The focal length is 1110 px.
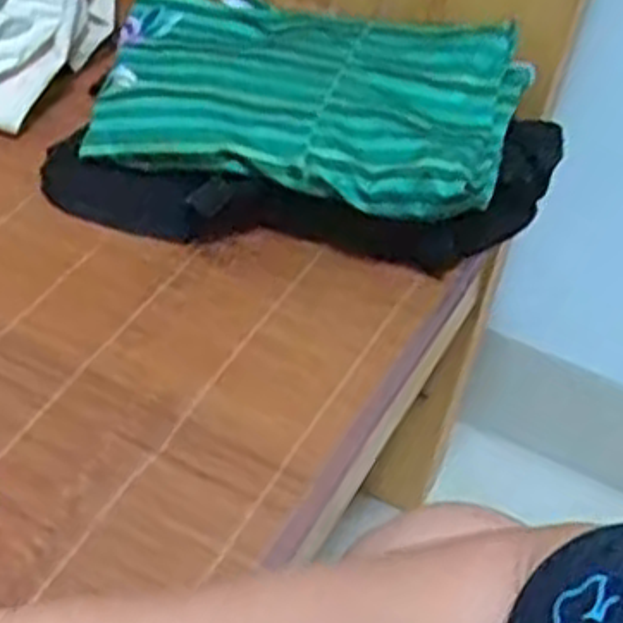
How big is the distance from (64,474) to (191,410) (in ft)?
0.239

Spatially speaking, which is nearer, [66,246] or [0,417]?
[0,417]

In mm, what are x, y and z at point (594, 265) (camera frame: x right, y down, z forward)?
(231, -37, 921)

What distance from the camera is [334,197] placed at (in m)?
0.620

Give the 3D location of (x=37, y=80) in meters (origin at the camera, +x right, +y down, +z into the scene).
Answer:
(-0.185, -0.156, 0.741)

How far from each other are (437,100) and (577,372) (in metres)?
0.483

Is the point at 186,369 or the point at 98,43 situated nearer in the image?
the point at 186,369

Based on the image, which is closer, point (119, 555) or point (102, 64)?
point (119, 555)

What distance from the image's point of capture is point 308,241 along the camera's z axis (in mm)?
669

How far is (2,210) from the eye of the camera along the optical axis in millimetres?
693

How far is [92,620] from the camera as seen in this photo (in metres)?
0.373

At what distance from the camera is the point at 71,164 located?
69.4 cm

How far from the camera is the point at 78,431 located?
0.562m

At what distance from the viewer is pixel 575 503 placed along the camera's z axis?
1.163 m

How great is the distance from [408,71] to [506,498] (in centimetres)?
62.7

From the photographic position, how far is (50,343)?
602 millimetres

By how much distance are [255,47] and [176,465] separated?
287 mm

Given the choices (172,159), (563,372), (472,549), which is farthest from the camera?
(563,372)

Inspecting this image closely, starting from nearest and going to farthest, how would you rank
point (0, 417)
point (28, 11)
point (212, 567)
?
point (212, 567)
point (0, 417)
point (28, 11)

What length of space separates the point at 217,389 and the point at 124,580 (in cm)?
12.0

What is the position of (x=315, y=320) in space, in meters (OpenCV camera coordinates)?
(0.002, 0.005, 0.629)

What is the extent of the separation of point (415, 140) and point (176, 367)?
181 mm

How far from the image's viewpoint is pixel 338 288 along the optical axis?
648 millimetres
